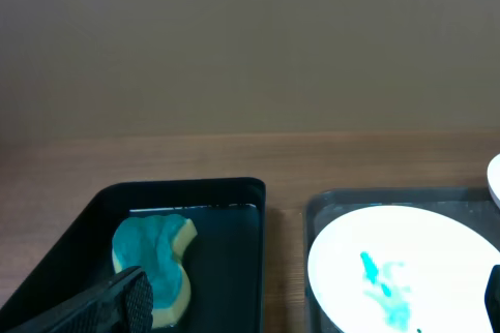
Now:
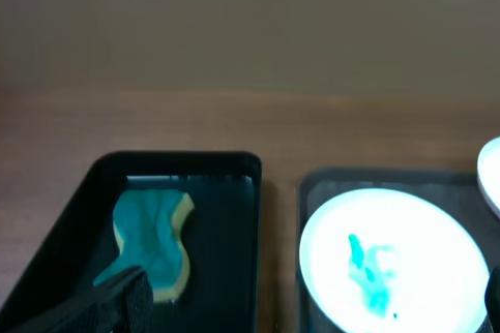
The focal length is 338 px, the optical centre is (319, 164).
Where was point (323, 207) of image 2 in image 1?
[331, 225]
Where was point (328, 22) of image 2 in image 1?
[325, 60]
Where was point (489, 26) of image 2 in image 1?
[479, 53]
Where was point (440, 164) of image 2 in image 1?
[450, 184]
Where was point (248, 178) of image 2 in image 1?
[253, 205]
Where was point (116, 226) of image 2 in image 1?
[115, 253]
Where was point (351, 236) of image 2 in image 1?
[363, 254]
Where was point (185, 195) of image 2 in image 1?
[188, 221]
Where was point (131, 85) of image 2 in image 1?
[139, 132]
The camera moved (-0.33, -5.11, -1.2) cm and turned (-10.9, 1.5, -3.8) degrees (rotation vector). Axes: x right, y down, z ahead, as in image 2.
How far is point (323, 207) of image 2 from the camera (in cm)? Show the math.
Match in image 1: (331, 225)
Lens distortion: small
Without the rotation = (331, 225) rotated by (10.9, -1.5, 3.8) degrees = (320, 160)
Parallax in y = 160 - 207 = -47 px
Pixels from centre = 160 - 164 = -4 px
Depth = (focal length · move down - pixels from centre · move ahead) / parallax = (338 · (-5.11) - (-4) · (-1.2)) / (-47) = (-1727.18 - 4.8) / (-47) = -1731.98 / (-47) = 36.9 cm
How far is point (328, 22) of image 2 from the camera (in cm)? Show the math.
Match in image 1: (325, 60)
Lens distortion: small
Without the rotation = (325, 60) rotated by (10.9, -1.5, 3.8) degrees = (326, -15)
Parallax in y = -15 - 22 = -37 px
Pixels from centre = -15 - 164 = -179 px
Depth = (focal length · move down - pixels from centre · move ahead) / parallax = (338 · (-5.11) - (-179) · (-1.2)) / (-37) = (-1727.18 - 214.8) / (-37) = -1941.98 / (-37) = 52.5 cm
